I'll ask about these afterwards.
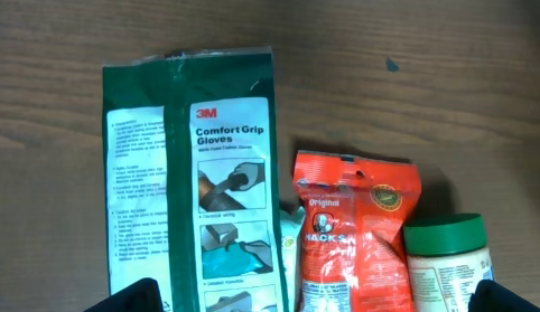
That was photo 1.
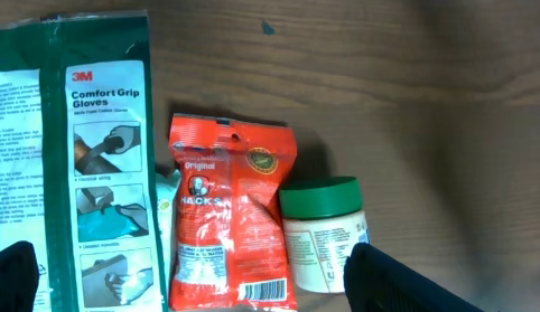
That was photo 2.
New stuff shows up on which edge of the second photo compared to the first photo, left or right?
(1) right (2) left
1

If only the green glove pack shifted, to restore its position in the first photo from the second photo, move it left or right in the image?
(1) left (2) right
2

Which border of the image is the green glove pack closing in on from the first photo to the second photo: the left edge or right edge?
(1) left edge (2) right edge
1

